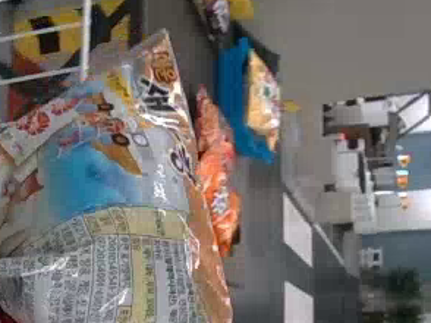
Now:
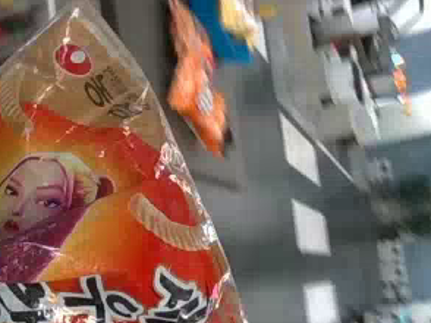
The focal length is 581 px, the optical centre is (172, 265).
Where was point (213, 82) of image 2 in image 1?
[230, 181]
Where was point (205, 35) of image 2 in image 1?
[229, 133]
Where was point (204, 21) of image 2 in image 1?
[230, 118]
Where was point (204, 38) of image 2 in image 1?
[228, 137]
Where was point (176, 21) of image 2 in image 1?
[202, 119]
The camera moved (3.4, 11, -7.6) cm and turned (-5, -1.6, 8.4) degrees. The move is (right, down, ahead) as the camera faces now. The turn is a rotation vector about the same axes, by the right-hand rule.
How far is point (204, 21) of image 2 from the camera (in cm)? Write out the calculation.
Match in image 1: (230, 118)
Lens distortion: small
Without the rotation = (230, 118) rotated by (5, 1.6, -8.4) degrees = (222, 54)
Shift in y = 54 − 21 = 33 px
Pixels from centre = 54 − 265 = -211 px
Depth = (focal length × move down − pixels from centre × move ahead) ÷ shift = (581 × 11 − (-211) × (-7.6)) ÷ 33 = (6391 − 1603.6) ÷ 33 = 4787.4 ÷ 33 = 145.1 cm
